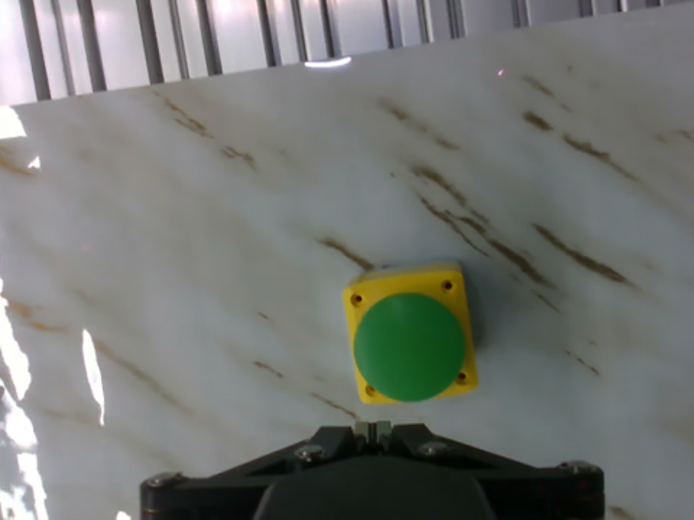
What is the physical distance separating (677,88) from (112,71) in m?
0.36

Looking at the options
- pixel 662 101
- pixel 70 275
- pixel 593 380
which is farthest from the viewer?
pixel 70 275

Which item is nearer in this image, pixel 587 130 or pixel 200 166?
pixel 587 130

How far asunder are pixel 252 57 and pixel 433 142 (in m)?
0.13

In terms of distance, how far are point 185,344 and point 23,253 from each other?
0.13 meters

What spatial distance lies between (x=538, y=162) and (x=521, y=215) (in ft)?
0.12

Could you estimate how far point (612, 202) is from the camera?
0.41 m

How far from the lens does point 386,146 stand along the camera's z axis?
0.42 m

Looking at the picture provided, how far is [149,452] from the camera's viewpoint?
47.1 cm

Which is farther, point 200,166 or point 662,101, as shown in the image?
point 200,166

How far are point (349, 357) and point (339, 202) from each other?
105mm

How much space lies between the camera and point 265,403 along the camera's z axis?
456 millimetres

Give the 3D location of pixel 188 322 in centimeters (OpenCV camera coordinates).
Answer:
(-10.8, 4.3, 45.6)

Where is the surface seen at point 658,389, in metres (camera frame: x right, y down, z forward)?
(0.203, 0.084, 0.417)

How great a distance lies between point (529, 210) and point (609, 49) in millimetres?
109

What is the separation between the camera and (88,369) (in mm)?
470

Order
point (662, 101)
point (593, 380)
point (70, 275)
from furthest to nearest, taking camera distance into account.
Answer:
point (70, 275) > point (593, 380) > point (662, 101)

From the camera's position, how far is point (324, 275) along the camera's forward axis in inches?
17.29

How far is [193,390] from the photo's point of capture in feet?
1.51

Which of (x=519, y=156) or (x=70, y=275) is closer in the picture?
(x=519, y=156)

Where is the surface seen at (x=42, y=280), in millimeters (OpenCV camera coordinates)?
(-210, 14, 467)

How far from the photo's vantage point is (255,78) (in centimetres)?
43.0

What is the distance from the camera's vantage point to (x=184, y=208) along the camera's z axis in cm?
44.7
